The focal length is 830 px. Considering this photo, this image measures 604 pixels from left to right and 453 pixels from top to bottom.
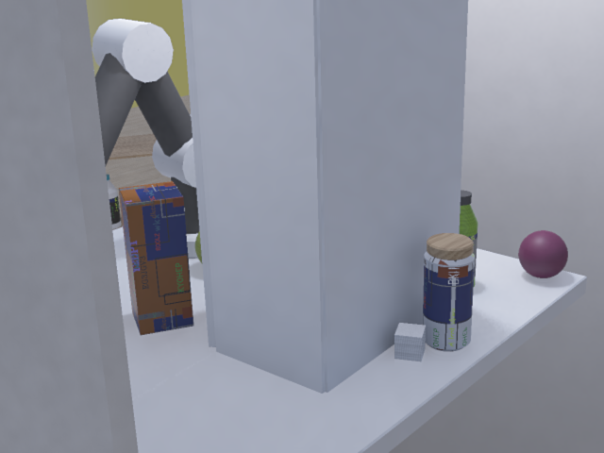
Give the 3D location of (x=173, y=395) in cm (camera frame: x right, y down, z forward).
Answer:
(-14.9, 19.6, 96.5)

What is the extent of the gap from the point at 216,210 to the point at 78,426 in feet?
1.362

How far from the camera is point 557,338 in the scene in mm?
1632

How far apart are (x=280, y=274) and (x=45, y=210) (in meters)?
0.427

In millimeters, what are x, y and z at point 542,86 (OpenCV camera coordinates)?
(433, -253, 1504)

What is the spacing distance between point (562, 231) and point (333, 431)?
83.6 cm

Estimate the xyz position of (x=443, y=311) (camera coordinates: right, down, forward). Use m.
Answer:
(0.172, 0.104, 1.019)

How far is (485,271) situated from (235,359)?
0.441 metres

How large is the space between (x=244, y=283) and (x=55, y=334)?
1.355 ft

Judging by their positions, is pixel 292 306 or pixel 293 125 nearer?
pixel 293 125

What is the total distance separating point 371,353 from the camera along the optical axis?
3.357 feet

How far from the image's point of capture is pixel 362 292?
0.979m

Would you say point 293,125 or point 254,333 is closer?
point 293,125

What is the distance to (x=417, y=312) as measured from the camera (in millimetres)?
1098

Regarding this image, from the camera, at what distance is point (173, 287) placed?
109.9 centimetres

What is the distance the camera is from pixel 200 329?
44.01 inches

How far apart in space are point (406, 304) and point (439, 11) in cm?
36.4

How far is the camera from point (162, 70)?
122.3 cm

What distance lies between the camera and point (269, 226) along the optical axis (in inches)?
36.80

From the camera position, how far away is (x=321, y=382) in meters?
0.956
